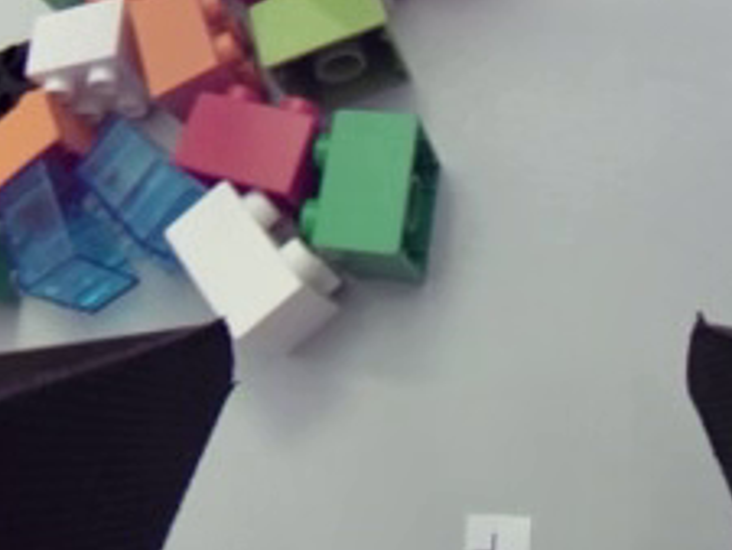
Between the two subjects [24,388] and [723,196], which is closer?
[24,388]

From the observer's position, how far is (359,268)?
6.81 inches

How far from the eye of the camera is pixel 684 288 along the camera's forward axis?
16.4 cm

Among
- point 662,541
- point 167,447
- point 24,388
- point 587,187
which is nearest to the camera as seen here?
point 24,388

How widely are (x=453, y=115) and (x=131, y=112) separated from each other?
0.308ft

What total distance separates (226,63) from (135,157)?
0.033 m

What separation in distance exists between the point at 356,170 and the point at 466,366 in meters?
0.054

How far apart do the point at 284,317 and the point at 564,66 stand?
9.6 cm

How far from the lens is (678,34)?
0.175m

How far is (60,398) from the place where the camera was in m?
0.068

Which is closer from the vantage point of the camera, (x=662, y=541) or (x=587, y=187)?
(x=662, y=541)

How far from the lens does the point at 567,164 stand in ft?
0.581

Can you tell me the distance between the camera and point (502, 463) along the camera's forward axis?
0.551ft

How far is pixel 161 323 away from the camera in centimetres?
19.8

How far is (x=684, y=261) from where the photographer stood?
0.165m

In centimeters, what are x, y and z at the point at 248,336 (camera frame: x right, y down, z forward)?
(-2.5, 1.4, 15.8)

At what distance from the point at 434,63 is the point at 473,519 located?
11.8cm

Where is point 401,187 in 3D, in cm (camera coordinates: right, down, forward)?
(0.7, -1.8, 15.4)

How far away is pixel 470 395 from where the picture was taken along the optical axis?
173 mm

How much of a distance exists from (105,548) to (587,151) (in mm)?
145

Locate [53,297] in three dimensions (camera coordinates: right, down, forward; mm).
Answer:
(-83, 8, 184)

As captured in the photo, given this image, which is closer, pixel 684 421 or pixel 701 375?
pixel 701 375

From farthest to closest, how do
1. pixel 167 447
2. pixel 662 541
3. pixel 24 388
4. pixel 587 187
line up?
pixel 587 187
pixel 662 541
pixel 167 447
pixel 24 388
